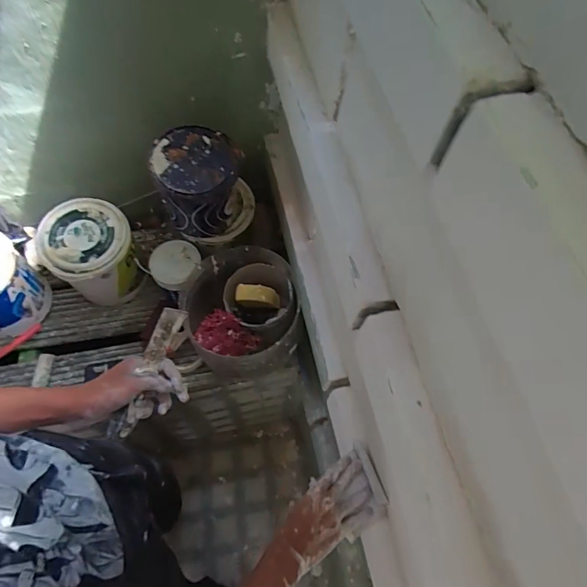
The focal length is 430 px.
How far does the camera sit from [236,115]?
37.47 inches

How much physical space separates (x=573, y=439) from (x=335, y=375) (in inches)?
21.29

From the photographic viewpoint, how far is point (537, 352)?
0.696 ft

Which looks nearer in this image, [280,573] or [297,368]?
[280,573]

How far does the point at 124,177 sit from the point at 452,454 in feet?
3.02

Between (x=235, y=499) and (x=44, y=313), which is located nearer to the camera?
(x=44, y=313)

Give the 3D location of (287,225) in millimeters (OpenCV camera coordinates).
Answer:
(-12, -142, 904)

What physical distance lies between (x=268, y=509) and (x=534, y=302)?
1.35 m

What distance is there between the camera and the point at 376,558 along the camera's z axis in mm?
623

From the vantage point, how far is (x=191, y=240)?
3.155 ft

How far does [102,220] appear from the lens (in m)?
0.92

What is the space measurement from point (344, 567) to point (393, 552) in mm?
323

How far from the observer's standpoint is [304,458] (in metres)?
1.43

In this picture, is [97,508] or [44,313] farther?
[44,313]

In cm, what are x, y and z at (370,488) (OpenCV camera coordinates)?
(11.8, 29.8, 64.6)

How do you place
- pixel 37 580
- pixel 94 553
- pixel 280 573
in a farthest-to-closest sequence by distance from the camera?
1. pixel 280 573
2. pixel 94 553
3. pixel 37 580

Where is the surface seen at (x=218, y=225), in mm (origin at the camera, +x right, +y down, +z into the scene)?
(-154, -142, 907)

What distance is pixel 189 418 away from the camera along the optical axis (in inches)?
47.22

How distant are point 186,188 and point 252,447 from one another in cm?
98.4

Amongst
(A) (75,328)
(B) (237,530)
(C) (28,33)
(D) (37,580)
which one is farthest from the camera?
(B) (237,530)

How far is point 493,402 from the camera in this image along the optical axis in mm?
289

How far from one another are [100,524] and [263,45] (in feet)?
2.55

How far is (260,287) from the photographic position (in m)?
0.89
